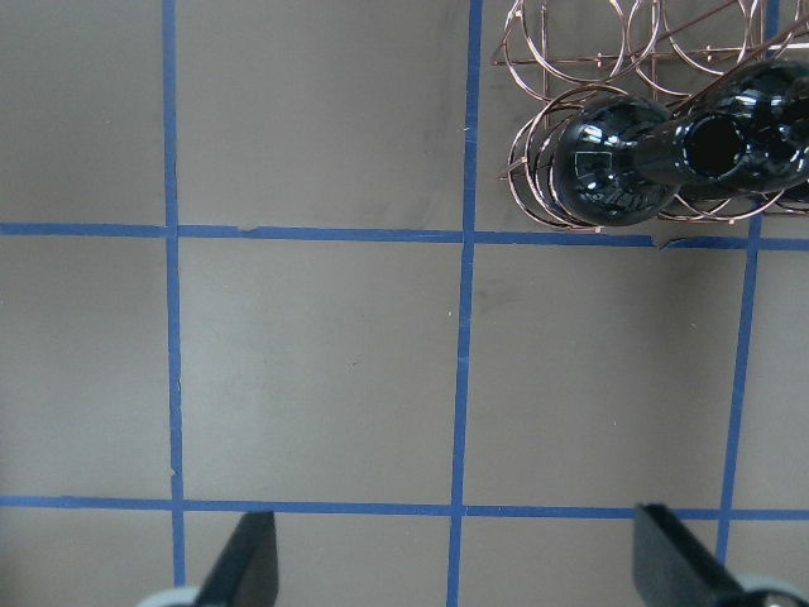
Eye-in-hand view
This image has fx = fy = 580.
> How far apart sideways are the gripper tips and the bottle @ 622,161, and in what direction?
9.6 cm right
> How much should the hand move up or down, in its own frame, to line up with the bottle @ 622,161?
11.8 cm up
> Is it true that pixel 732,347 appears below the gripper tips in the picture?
no
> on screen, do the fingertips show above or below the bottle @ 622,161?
below
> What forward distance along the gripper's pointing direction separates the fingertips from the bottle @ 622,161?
14.6 cm
